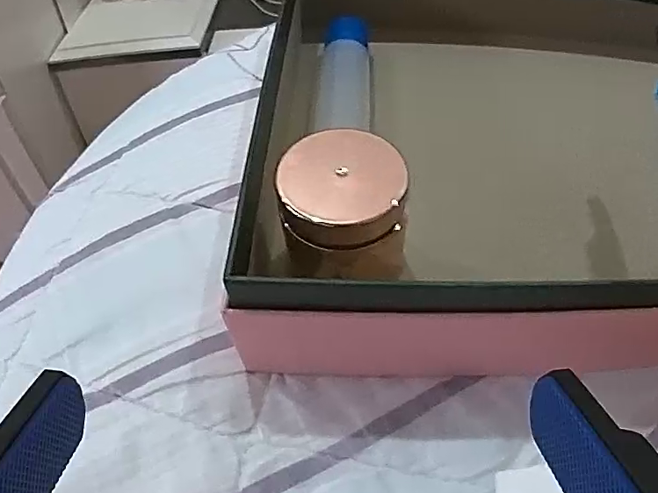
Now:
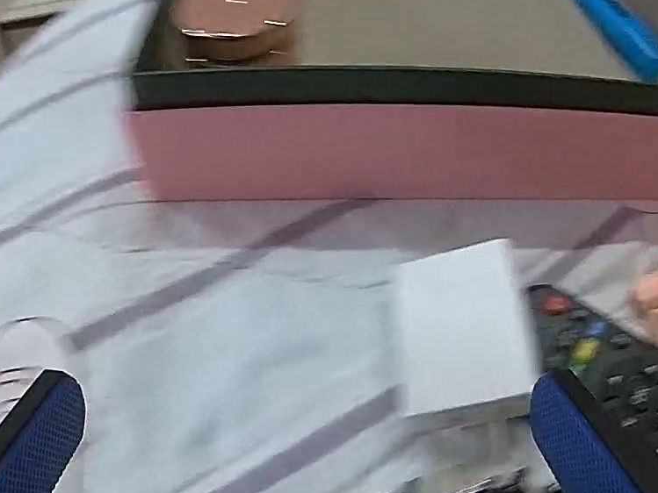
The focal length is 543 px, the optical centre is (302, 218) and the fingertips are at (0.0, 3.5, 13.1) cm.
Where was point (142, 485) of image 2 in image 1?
out of view
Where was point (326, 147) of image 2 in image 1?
[434, 345]
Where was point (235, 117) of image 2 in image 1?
[345, 322]
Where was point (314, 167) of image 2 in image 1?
[413, 354]
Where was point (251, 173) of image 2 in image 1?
[353, 360]
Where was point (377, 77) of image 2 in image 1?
[483, 292]
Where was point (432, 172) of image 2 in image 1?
[535, 359]
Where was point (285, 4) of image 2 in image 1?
[392, 175]
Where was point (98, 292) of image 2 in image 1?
[198, 479]
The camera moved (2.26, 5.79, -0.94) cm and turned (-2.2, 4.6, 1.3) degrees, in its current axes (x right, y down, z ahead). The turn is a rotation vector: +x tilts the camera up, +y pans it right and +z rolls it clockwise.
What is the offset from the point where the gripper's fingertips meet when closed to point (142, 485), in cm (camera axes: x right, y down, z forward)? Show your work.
Match in image 1: out of view, so can't triangulate
Depth ≈ 13.7 cm
Right of the camera ≈ -4.6 cm
Down from the camera ≈ 7.6 cm
Offset = (right, down, depth) - fingertips = (-4.6, 7.6, 13.7) - (0.0, 3.5, 13.1) = (-4.6, 4.1, 0.6) cm
If I closed now, would that point be between the fingertips? no
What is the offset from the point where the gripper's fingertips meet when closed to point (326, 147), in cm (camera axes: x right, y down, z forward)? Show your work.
Match in image 1: (434, 345)
Lens distortion: small
Corrected for the turn = (434, 345) rotated by (2.2, -4.6, -1.3) degrees = (390, 319)
Parallax in y = 319 - 147 = 172 px
Pixels from centre = 319 - 218 = 101 px
Depth = (focal length * move down - pixels from centre * move ahead) / parallax = (543 * 5.79 - 101 * (-0.94)) / 172 = (3143.97 - (-94.94)) / 172 = 3238.91 / 172 = 18.8 cm
Right of the camera = (x - centre x) * depth / focal length = (326 - 302) * 18.8 / 543 = 0.8 cm
Down from the camera = (y - centre y) * depth / focal length = (147 - 218) * 18.8 / 543 = -2.5 cm
Offset = (right, down, depth) - fingertips = (0.8, -2.5, 18.8) - (0.0, 3.5, 13.1) = (0.8, -6.0, 5.7) cm
If I closed now, would that point be between the fingertips? no
